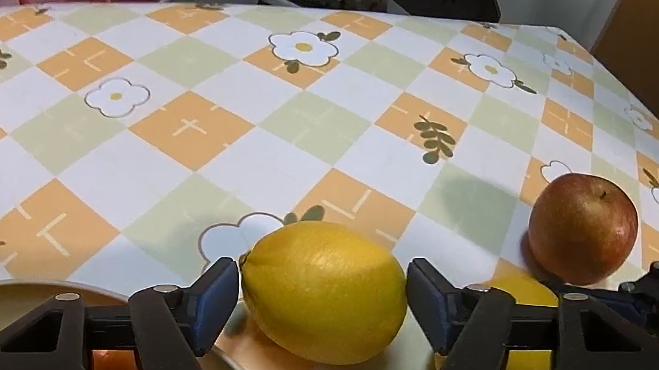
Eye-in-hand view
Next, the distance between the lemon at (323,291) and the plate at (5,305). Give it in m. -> Looks like 0.126 meters.
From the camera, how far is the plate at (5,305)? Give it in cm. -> Roughly 13.7 centimeters.
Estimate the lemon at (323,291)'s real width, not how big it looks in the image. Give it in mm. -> Probably around 57 millimeters.
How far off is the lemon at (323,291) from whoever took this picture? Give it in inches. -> That's 5.3 inches.
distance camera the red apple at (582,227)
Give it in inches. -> 7.8 inches or so.
